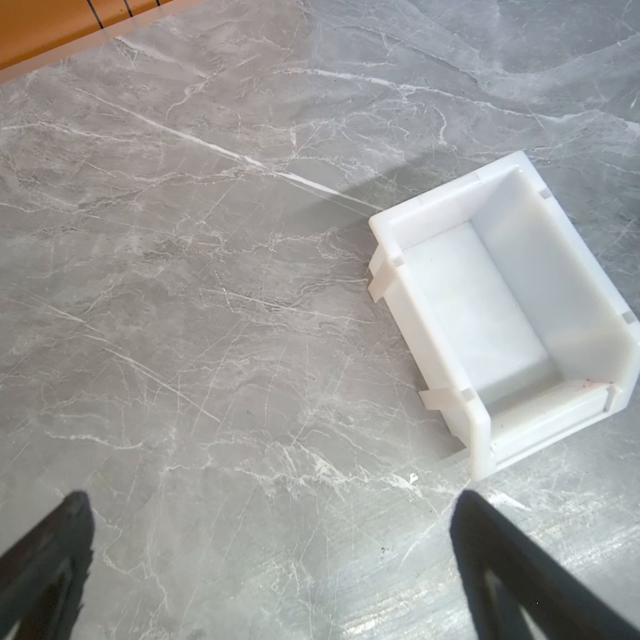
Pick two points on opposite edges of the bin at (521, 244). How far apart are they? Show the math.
Real span ≈ 18.3 cm
Edge pixels: (444, 184), (568, 435)
Span in pixels = √((568 − 444)² + (435 − 184)²) = 280 px
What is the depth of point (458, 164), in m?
0.350
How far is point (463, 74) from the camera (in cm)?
37.4
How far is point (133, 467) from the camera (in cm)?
30.1
